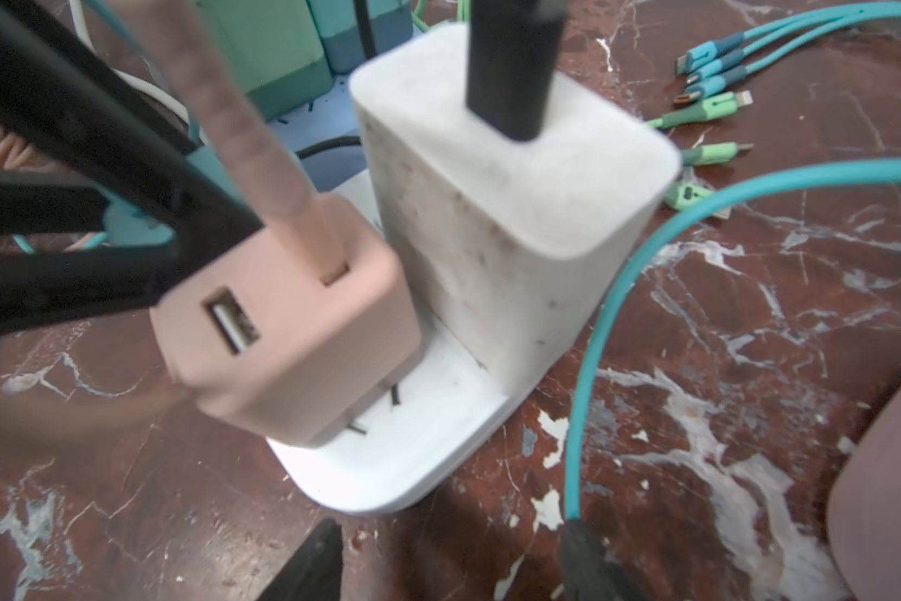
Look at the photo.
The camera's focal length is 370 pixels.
Measuring in pixels up from the bottom edge of the photo, is the white socket located at (417, 449) at a lesser height than the pink plug located at (287, 335)?
A. no B. yes
B

If the two objects were actually the same size, which would look smaller in the image, the white socket located at (417, 449) or the pink plug located at (287, 335)?
A. the pink plug B. the white socket
B

A curtain is raised over the photo from its bottom edge. Which of the white socket located at (417, 449) or the pink plug located at (287, 335) gets covered first?
A. the white socket B. the pink plug
A

